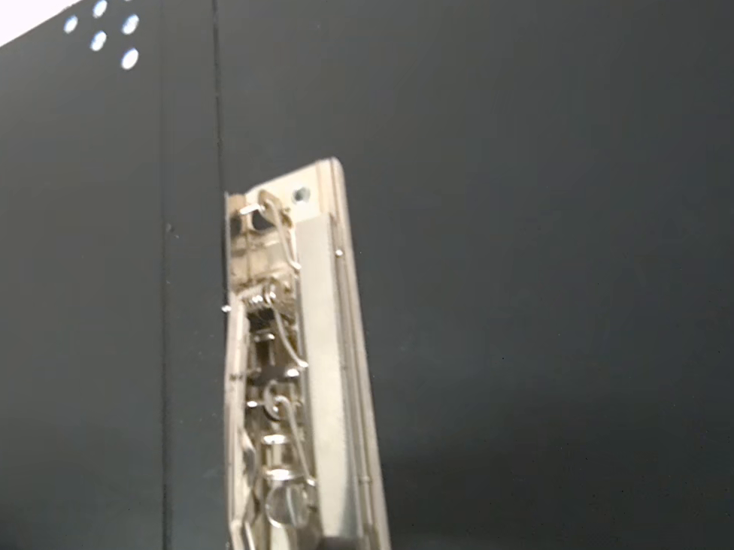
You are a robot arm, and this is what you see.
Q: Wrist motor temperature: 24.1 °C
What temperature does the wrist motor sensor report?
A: 24.1 °C
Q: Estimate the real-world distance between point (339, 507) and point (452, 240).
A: 6.2 cm.
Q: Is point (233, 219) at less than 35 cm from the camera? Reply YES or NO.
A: YES.
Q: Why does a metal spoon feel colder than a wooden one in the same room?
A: Metal conducts heat away from your hand faster than wood does.
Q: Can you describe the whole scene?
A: A long, pale metallic mechanism with coiled springs and bent wires lies against a dark, flat background and runs off the bottom of the picture. Thin lines run down the dark area on the left, and a few bright round spots show near the top left corner. The picture is somewhat blurry.
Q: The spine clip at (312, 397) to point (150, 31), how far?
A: 13.9 cm.
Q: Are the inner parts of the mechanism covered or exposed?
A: They are exposed, with the wires and small parts in plain view.
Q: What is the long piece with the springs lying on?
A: A dark, flat surface
